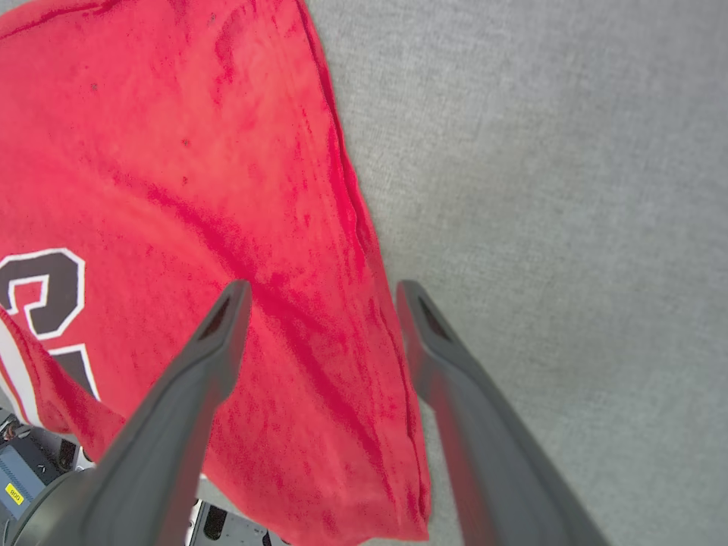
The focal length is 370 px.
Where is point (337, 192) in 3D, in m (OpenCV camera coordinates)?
(-0.013, -0.038, 0.174)

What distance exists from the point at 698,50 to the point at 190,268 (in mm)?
248

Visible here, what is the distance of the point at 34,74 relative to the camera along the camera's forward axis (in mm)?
173

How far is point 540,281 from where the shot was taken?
0.592 feet

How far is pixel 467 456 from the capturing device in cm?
6.8

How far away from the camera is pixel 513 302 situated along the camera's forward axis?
0.181m

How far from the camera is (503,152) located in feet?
0.571

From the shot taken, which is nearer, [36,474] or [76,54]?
[76,54]

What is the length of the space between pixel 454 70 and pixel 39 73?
0.215 meters

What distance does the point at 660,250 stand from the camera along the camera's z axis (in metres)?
0.179

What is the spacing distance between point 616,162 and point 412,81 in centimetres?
9.8

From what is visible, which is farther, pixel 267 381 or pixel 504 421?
pixel 267 381

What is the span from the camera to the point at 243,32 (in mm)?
167

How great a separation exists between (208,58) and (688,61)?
219 millimetres

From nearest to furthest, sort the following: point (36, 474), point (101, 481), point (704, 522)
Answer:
1. point (101, 481)
2. point (704, 522)
3. point (36, 474)

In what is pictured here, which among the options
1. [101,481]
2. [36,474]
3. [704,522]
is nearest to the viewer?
[101,481]

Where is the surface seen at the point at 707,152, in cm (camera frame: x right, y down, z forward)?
(15.2, -5.3, 17.5)

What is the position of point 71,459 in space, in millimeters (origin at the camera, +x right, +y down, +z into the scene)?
(-413, 266, 470)

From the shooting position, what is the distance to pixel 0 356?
0.182 metres

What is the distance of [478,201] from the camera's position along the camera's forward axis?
17.6cm

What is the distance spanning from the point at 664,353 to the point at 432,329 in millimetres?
156

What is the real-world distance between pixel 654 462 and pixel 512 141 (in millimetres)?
170

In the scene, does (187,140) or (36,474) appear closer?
(187,140)
